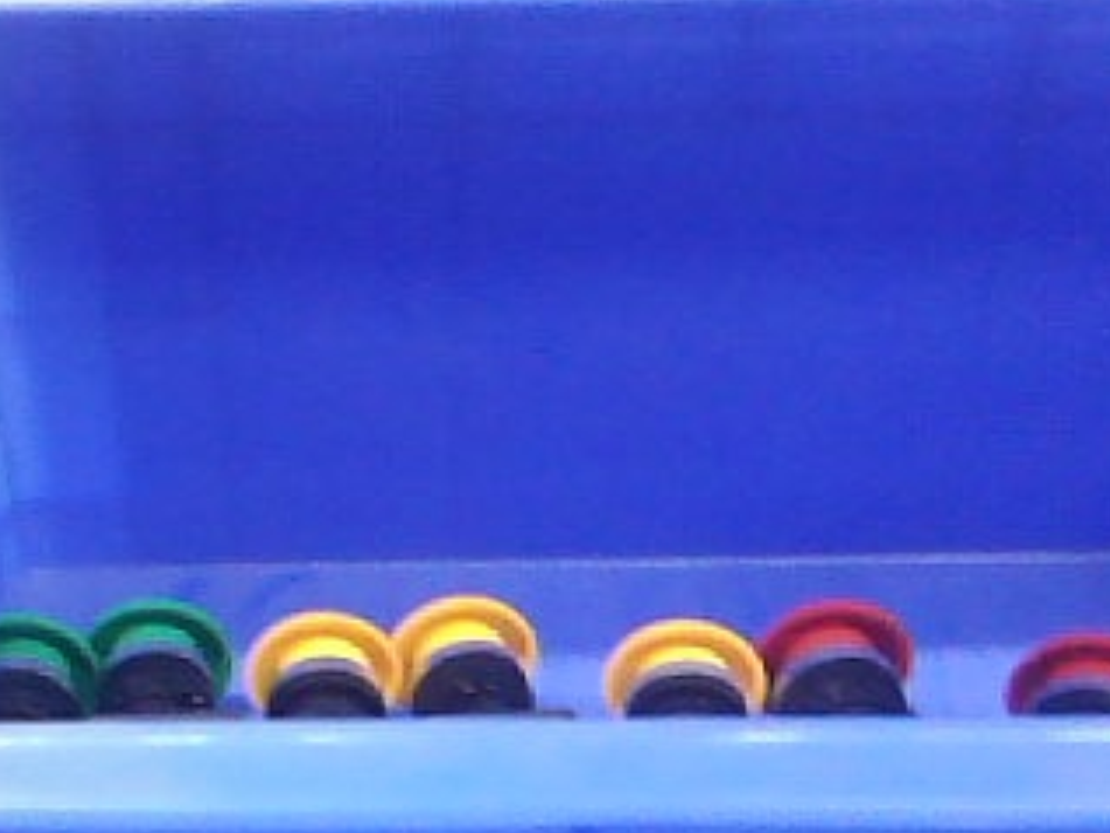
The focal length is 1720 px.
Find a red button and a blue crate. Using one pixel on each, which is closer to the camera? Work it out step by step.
Red button: at (838, 649), depth: about 40.9 cm
Blue crate: at (253, 768), depth: about 16.6 cm
Depths: 16.6 < 40.9
Closer to the camera: blue crate
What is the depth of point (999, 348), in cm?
45.1
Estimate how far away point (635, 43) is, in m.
0.408
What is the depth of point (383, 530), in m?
0.489
